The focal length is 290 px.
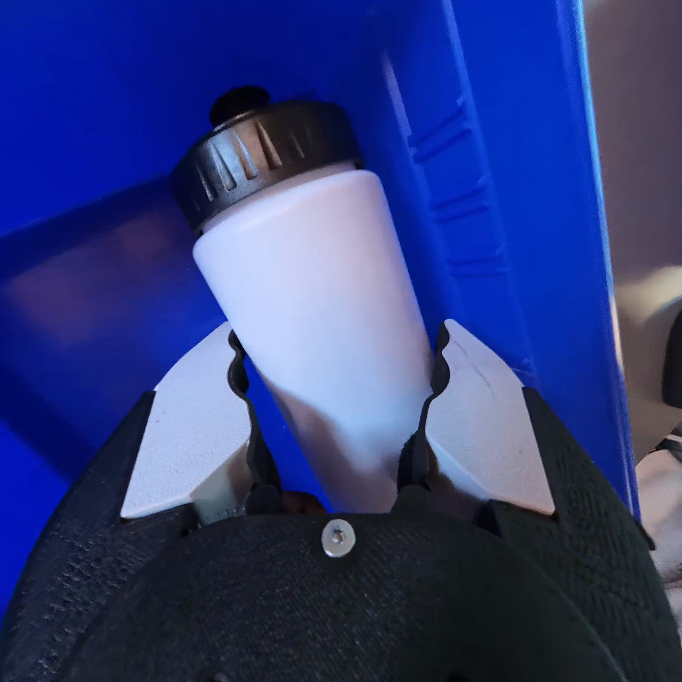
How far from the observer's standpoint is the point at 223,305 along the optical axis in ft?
0.314

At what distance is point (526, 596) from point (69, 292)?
17.0cm

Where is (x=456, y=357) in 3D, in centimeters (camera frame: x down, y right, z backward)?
(0.6, 4.0, -9.8)

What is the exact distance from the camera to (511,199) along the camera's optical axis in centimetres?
8.7

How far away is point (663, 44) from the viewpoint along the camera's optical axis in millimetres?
217

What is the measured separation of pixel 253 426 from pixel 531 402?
7.7 cm

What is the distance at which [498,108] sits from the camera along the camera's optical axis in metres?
0.078

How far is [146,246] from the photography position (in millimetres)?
125

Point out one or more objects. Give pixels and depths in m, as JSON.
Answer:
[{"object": "blue bin", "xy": [491, 191], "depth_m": 0.090}, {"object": "bottle", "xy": [313, 295], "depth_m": 0.084}]

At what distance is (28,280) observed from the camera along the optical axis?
11.4cm

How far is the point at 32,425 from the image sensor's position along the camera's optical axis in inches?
4.83

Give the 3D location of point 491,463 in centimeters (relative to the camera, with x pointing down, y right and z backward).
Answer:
(2.8, 3.4, -6.5)

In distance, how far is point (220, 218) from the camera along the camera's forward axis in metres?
0.081

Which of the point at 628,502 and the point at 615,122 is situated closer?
the point at 628,502

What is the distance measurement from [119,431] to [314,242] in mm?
71

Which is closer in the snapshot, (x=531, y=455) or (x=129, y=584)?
(x=129, y=584)

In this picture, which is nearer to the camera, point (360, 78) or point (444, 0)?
point (444, 0)

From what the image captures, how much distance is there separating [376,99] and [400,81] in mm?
13
